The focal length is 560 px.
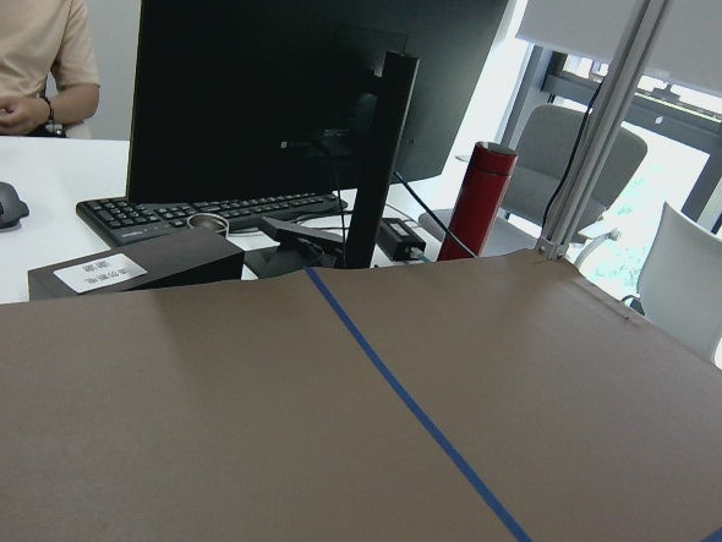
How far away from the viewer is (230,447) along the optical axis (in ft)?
1.290

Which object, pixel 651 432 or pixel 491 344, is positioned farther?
pixel 491 344

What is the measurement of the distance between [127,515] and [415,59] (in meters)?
0.525

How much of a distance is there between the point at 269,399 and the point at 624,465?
0.298 meters

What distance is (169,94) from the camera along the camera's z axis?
0.559 meters

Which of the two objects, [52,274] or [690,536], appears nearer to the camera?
[690,536]

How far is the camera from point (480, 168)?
2.655 feet

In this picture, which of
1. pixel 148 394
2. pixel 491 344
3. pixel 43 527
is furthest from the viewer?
pixel 491 344

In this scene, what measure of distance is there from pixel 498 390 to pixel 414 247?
0.481 meters

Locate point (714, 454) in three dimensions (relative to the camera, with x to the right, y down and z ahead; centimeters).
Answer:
(31.9, 16.6, 51.7)

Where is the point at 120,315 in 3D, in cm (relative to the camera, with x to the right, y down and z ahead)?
(-21.3, 3.9, 49.6)

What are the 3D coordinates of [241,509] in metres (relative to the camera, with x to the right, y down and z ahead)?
(-0.074, 0.149, 0.352)

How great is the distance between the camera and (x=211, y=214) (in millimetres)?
863

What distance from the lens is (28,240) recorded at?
74.3cm

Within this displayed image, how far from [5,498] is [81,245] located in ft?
1.647

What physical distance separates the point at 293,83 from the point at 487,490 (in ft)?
1.526

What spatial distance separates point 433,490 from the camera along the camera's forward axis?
403mm

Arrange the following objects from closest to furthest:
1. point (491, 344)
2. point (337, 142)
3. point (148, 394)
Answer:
point (148, 394) < point (491, 344) < point (337, 142)

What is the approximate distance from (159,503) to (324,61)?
0.497 meters

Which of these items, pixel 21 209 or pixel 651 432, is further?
pixel 21 209

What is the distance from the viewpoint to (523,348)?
603 mm

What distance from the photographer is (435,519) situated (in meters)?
0.381

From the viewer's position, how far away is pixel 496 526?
387 millimetres
